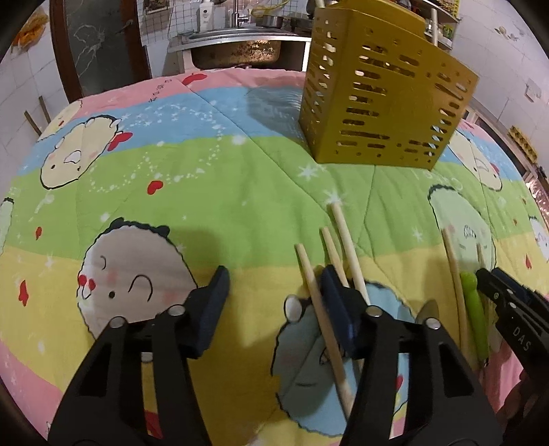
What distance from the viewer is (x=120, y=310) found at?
0.095 m

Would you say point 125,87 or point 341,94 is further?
point 125,87

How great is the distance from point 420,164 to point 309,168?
0.134 m

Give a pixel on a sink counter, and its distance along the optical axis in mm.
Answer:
(240, 38), 619 mm

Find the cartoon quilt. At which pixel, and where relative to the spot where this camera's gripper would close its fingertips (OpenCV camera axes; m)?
(213, 192), offset (-0.044, -0.053, 0.016)

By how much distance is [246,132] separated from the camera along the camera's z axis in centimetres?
18.4

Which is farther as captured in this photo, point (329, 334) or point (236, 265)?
point (236, 265)

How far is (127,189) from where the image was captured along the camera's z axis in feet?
0.473

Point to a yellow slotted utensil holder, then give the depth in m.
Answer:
(384, 106), 0.131 m

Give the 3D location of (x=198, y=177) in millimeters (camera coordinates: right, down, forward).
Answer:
(-58, -31, 153)

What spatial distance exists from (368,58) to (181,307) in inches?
6.95

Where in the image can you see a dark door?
(100, 45)

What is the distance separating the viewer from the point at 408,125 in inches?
5.69

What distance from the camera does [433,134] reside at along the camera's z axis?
15.2 centimetres

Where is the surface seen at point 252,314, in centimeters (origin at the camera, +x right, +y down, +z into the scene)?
(-1.2, 5.2, 10.6)

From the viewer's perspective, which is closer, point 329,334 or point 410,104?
point 329,334

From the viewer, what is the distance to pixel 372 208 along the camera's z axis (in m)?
0.149

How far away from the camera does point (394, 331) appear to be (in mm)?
61

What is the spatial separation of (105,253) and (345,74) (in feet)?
0.671

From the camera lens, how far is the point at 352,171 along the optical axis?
0.172 meters

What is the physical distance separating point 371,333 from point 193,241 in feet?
0.364
